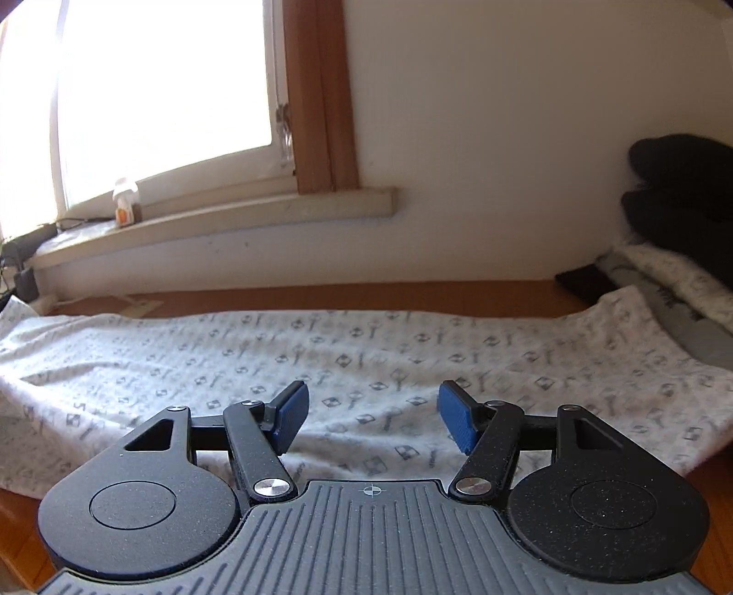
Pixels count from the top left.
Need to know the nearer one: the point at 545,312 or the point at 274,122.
the point at 545,312

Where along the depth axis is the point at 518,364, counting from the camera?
about 21.5 centimeters

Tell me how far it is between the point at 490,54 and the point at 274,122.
about 33.3 centimeters

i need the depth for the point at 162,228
about 39.3 centimeters

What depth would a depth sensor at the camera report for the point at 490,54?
about 29.4 centimeters

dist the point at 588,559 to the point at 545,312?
about 31.4 centimeters

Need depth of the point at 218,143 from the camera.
about 49.6 centimeters

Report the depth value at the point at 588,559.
about 3.5 centimeters

